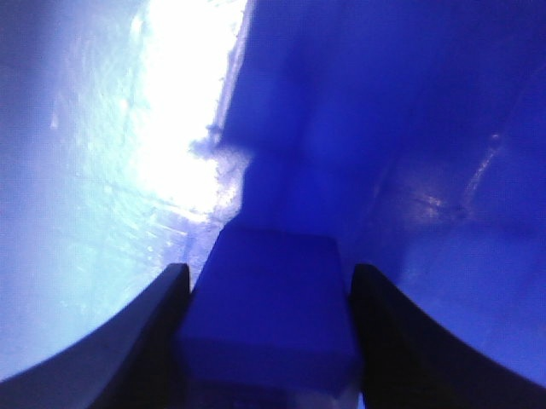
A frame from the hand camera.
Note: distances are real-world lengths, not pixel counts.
distance from the point at (212, 102) to the point at (493, 314) is roughly 127mm
distance from the point at (212, 42) to the point at (374, 103) is roughly 55mm
distance from the point at (176, 120) to the point at (512, 372) is roughly 115mm
In this image, the point at (493, 314) is behind the point at (512, 372) by roughly 87mm.
Measured from the camera, the point at (461, 214) is 144mm away.
